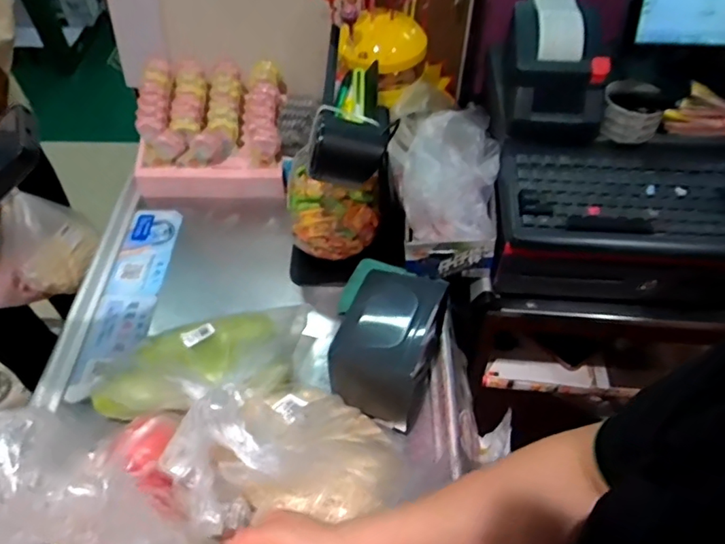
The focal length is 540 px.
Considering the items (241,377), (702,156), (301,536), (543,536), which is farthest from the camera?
(702,156)

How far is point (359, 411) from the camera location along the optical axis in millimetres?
638

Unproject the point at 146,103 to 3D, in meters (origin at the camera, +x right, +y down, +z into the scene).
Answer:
(-0.335, -0.262, 0.842)

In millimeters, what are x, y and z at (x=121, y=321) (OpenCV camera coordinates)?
(-337, 70, 759)

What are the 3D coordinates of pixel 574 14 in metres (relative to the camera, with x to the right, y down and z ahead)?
(0.290, -0.353, 0.744)

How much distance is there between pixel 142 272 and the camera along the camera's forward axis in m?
0.81

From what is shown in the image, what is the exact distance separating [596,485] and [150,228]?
0.73 m

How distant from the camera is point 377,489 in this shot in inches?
20.30

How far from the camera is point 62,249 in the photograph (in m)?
1.00

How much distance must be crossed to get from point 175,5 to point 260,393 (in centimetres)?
64.4

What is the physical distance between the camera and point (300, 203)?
0.73m

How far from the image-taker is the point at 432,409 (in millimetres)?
669

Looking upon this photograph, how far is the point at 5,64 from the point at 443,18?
2.315 ft

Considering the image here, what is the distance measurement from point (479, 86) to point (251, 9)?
0.47 m

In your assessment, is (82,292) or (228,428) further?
(82,292)

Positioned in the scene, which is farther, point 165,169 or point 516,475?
point 165,169

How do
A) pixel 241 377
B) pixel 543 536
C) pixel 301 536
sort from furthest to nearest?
pixel 241 377, pixel 301 536, pixel 543 536

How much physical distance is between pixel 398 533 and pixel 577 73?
606 mm

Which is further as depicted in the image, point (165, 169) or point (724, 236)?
point (165, 169)

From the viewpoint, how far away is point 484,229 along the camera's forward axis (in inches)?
30.29

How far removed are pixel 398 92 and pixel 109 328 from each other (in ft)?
1.74

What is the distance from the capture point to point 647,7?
0.68 meters

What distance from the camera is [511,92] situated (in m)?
0.72
